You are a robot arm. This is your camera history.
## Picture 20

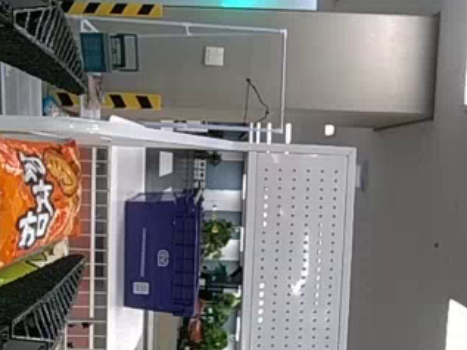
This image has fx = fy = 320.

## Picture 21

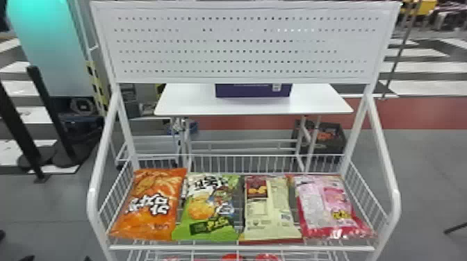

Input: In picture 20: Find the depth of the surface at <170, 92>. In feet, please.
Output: Somewhere near 7.2 feet.
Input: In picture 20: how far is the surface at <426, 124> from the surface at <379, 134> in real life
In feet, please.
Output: That's roughly 2.2 feet.
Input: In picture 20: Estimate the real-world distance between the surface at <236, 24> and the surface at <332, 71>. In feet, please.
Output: Straight line: 2.4 feet.
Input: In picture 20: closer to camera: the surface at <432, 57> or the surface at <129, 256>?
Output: The surface at <129, 256>, it seems.
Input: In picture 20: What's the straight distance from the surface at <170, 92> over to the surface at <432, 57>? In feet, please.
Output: 5.9 feet or so.
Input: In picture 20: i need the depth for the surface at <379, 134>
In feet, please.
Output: The depth is 9.7 feet.
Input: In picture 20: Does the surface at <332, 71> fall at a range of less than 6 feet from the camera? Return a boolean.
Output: false
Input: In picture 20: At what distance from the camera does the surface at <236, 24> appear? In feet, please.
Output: Approximately 7.1 feet.
